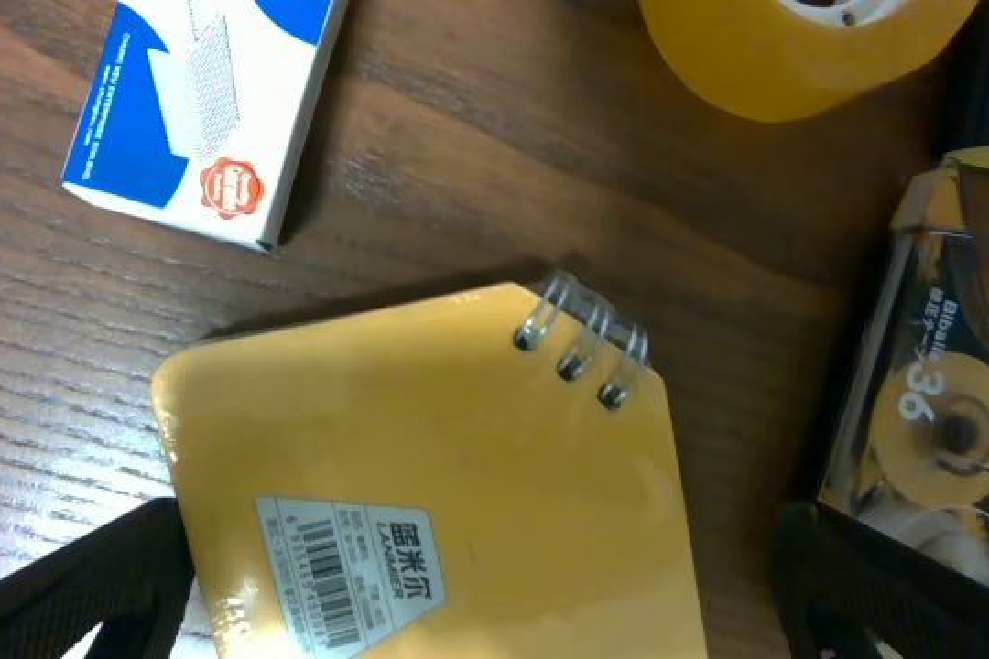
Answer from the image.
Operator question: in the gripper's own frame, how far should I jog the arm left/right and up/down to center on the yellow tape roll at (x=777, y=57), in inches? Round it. Move the gripper 2 in to the right and 3 in up.
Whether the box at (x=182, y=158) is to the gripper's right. no
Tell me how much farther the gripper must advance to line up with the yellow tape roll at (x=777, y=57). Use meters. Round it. About 0.04 m, forward only.
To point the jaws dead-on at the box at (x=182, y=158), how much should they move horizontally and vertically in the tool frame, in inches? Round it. To line the gripper up with the box at (x=182, y=158) in its own frame, it should move 2 in to the left and 2 in up.
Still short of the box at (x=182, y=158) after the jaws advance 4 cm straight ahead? no
